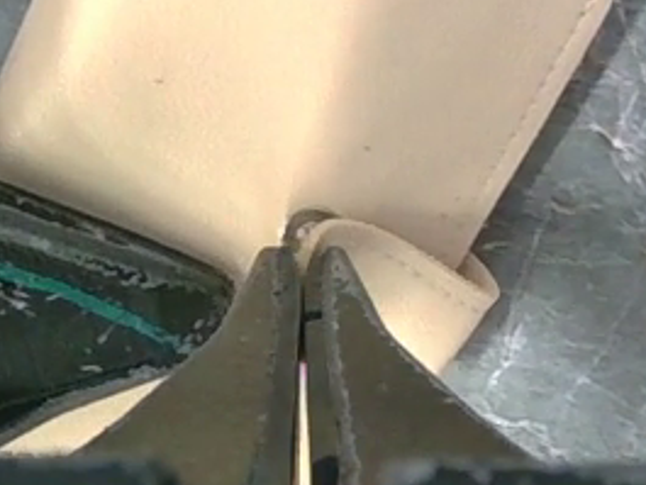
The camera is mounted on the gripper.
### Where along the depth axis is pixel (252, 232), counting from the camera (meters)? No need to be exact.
0.15 m

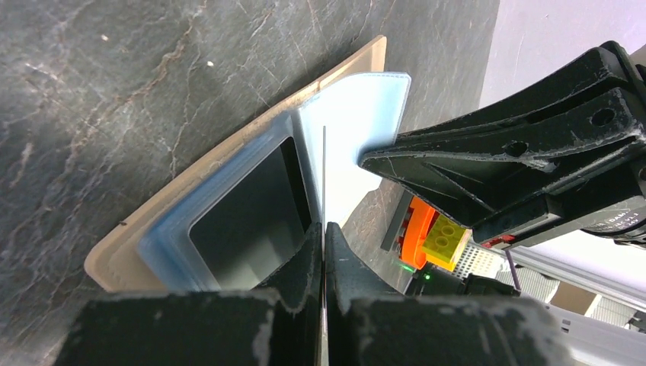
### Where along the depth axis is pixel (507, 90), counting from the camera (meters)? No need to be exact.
0.56 m

